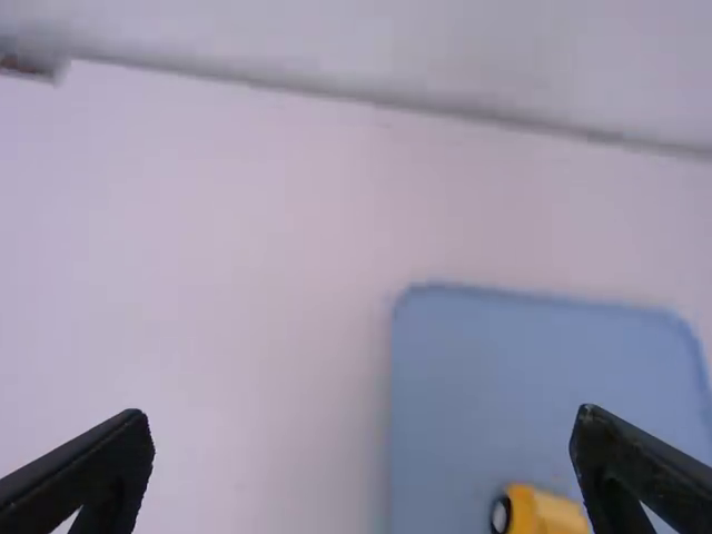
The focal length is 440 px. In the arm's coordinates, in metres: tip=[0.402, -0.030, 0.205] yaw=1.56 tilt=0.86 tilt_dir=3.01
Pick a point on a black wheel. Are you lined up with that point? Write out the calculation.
Black wheel: pixel (501, 515)
Where the gripper would land if lowered vertically: (316, 447)
Error right in the picture ~ 0.130 m
Error up in the picture ~ -0.046 m
Picture right, in the arm's axes = (cos(yaw), sin(yaw)) = (cos(1.56), sin(1.56)) = (0.011, 1.000)
Picture up, in the arm's axes = (-sin(yaw), cos(yaw)) = (-1.000, 0.011)
Move = error right * picture right + error up * picture up = 0.130 * (0.011, 1.000) + (-0.046) * (-1.000, 0.011) = (0.047, 0.129) m
Goal = tip + move = (0.402, -0.030) + (0.047, 0.129) = (0.449, 0.099) m
Distance to move = sqrt(0.047**2 + 0.129**2) = 0.137 m
Lined up (within 0.02 m)? 0.137 >= 0.02, so no
